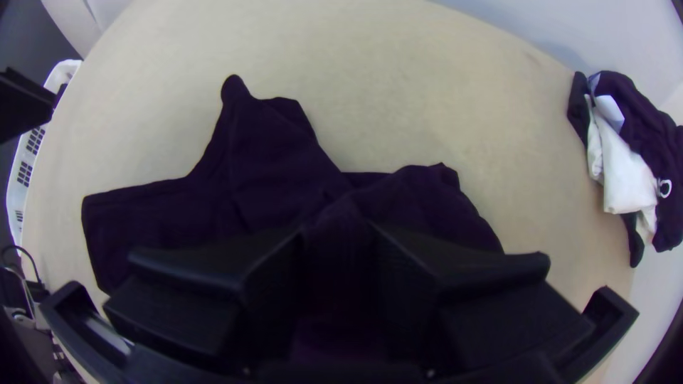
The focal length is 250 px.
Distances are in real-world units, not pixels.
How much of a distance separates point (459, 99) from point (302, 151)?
0.170 meters

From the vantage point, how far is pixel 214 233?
6.28 inches

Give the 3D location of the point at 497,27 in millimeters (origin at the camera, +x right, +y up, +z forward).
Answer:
(248, 216, 286)

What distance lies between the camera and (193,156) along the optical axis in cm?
19.8

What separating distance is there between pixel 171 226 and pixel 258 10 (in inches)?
11.45

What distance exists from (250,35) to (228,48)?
3.2 centimetres

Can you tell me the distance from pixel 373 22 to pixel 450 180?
0.706 feet

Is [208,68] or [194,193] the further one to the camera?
[208,68]

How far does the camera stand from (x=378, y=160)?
200 mm

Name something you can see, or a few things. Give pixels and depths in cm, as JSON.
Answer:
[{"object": "shirt", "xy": [263, 156], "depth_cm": 16.6}]

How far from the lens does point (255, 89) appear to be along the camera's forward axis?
0.225 m

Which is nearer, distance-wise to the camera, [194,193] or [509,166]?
[194,193]

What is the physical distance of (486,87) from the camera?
0.770ft

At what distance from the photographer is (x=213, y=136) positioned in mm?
188

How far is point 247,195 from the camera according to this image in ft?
0.535

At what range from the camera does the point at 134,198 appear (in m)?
0.160

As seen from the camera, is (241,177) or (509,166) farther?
(509,166)

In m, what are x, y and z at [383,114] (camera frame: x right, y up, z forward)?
(0.037, 0.044, 0.216)
